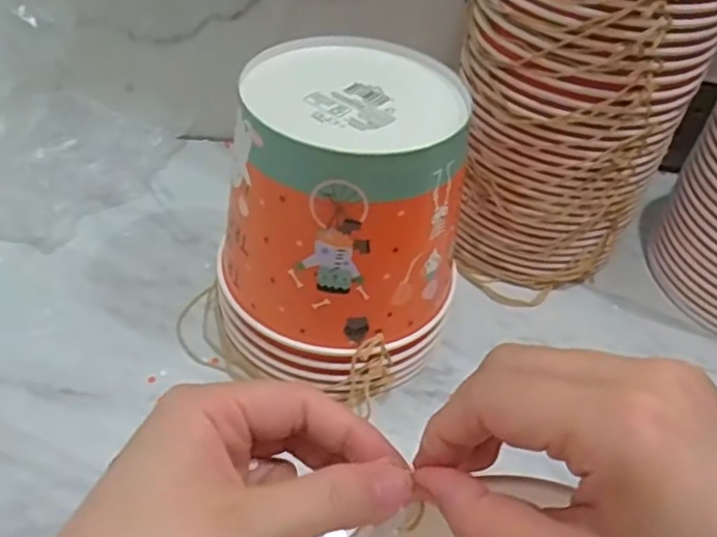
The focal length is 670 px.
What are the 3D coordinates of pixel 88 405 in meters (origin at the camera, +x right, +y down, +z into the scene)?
(-0.169, 0.086, 0.416)

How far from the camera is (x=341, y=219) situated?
13.77 inches

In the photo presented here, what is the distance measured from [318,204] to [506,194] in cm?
19.5

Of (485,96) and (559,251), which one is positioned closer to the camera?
(485,96)

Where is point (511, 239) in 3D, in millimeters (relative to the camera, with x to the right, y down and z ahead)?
(118, -22, 513)

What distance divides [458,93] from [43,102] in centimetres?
33.8

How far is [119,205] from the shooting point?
55.4cm

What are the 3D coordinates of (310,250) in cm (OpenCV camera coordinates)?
(-2.6, -1.0, 36.4)

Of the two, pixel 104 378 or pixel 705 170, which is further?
pixel 705 170

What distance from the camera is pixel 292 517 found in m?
0.205

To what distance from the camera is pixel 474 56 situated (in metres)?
0.462

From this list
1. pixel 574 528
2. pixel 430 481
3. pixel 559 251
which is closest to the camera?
pixel 574 528

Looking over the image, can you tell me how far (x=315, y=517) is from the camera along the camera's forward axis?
0.681 ft

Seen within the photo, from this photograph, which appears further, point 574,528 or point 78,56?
point 78,56

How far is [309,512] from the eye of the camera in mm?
207

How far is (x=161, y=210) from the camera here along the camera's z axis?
0.553 metres

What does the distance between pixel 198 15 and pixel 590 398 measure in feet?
1.615

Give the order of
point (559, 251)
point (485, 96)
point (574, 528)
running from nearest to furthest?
point (574, 528), point (485, 96), point (559, 251)

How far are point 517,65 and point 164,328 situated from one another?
0.299 meters

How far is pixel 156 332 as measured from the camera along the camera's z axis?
18.31 inches

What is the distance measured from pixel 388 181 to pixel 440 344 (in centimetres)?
17.3

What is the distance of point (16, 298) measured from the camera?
47.4 centimetres

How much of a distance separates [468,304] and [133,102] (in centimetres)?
35.2
